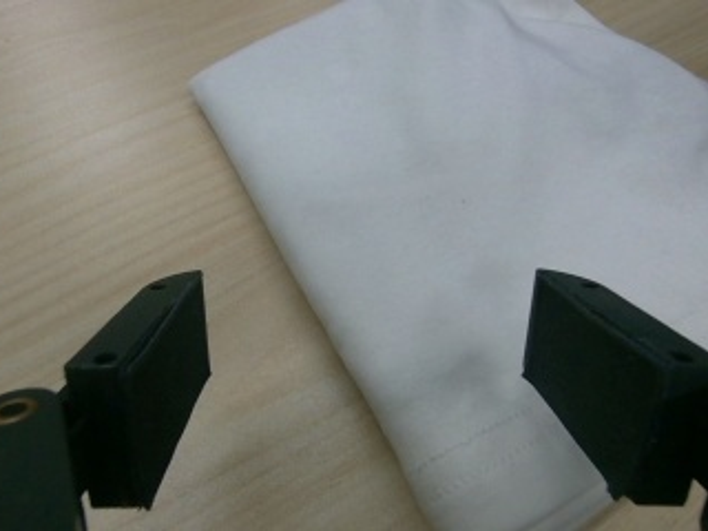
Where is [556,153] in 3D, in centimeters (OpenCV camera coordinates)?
(7.3, -4.0, 17.7)

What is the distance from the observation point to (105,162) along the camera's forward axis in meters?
0.184

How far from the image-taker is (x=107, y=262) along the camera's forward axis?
0.159 meters

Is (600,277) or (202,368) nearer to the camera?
(202,368)

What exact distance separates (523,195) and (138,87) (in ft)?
0.562

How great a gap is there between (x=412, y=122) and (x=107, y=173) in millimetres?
119

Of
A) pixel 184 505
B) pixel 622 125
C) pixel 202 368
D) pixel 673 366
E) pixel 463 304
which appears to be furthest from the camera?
pixel 622 125

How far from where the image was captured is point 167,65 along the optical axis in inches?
8.68

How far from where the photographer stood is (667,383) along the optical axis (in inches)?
2.65

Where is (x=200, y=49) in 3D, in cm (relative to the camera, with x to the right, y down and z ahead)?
(-7.5, -10.5, 22.8)

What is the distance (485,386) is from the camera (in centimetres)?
12.7

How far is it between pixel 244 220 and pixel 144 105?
8.2 cm

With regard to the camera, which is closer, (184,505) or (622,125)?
(184,505)

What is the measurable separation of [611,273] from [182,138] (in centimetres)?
16.6

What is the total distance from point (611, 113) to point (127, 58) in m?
0.214

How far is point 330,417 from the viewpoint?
0.436 feet

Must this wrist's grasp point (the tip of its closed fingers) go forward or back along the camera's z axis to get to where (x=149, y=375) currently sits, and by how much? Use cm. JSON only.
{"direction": "back", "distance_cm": 4.3}

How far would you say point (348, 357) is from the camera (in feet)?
0.455

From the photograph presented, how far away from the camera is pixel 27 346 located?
141mm

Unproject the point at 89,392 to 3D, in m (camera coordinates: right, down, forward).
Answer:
(-0.036, 0.018, 0.064)

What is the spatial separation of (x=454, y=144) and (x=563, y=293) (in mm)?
99

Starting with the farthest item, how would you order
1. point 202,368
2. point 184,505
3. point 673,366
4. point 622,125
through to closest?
point 622,125
point 184,505
point 202,368
point 673,366

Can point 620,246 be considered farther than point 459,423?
Yes

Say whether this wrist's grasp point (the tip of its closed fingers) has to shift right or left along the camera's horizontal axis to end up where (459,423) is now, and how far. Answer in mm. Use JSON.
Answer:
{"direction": "right", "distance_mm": 23}

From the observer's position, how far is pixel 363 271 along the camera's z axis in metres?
0.150

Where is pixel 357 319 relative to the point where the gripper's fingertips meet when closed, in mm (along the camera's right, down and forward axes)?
(-3, 9, 28)

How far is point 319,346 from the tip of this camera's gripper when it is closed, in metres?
0.039
